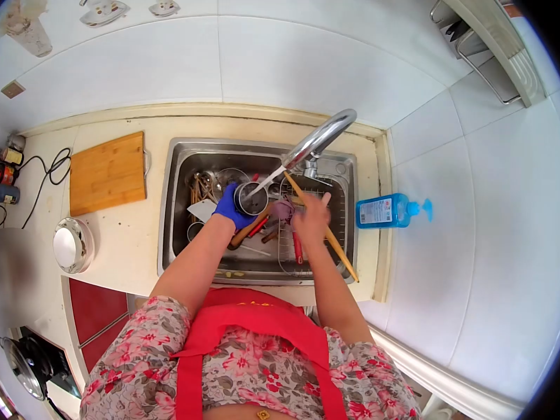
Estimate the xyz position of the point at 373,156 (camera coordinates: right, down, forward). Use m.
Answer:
(0.347, -0.194, 0.726)

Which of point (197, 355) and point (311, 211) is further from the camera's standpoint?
point (311, 211)

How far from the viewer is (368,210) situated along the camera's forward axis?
2.018 ft

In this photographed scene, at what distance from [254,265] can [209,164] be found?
1.417 feet

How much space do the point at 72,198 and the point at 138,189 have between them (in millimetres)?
295

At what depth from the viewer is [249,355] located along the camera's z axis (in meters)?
0.214

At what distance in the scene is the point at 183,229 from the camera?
68.8 cm

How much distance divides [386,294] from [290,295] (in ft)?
1.089

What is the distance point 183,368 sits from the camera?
0.155 m

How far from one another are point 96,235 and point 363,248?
2.924 feet

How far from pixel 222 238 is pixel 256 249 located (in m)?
0.392

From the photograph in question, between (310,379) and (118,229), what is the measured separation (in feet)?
2.122

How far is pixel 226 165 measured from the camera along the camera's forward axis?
826 millimetres

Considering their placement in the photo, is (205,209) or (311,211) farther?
(205,209)

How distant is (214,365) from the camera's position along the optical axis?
17.6 cm

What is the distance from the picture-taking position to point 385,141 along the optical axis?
2.279 feet

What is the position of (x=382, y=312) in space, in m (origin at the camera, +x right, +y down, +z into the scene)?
(0.356, 0.344, 0.616)

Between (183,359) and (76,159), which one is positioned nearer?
(183,359)

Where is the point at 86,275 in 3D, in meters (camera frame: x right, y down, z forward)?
(-0.607, 0.212, 0.454)

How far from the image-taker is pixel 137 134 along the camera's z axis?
55.4 centimetres

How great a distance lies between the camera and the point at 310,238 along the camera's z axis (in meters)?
0.498
